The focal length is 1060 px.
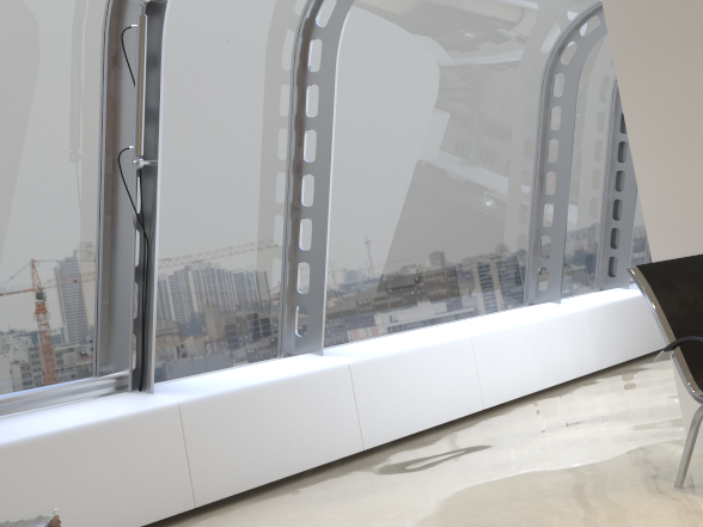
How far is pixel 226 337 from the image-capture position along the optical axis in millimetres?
6791

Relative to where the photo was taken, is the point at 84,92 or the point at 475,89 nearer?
the point at 84,92

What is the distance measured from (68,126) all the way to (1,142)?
431 millimetres

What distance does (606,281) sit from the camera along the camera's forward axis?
36.8 feet

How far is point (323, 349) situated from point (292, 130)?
148 centimetres

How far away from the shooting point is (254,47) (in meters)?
6.66

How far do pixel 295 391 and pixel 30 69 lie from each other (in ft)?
8.22

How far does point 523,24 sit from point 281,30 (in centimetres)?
291

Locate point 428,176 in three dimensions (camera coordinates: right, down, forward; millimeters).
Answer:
(606, -691, 8442)

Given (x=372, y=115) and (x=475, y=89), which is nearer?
(x=372, y=115)

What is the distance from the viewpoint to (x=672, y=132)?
5251 millimetres

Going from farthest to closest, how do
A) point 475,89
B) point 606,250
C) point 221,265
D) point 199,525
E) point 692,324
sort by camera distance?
point 606,250
point 475,89
point 221,265
point 199,525
point 692,324

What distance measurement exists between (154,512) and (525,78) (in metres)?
5.56

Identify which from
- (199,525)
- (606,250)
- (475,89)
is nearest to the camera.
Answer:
(199,525)

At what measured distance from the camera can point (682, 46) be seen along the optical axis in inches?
205

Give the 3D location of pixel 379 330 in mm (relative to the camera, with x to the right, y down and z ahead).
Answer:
(211, 513, 8161)

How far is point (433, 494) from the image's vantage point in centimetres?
534

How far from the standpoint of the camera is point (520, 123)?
952 centimetres

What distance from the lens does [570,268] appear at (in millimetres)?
10681

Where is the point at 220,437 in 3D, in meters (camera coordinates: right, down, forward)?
(-0.74, 0.99, 5.97)

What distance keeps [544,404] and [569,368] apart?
111 centimetres

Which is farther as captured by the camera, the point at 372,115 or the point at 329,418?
the point at 372,115

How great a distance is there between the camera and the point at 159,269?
246 inches
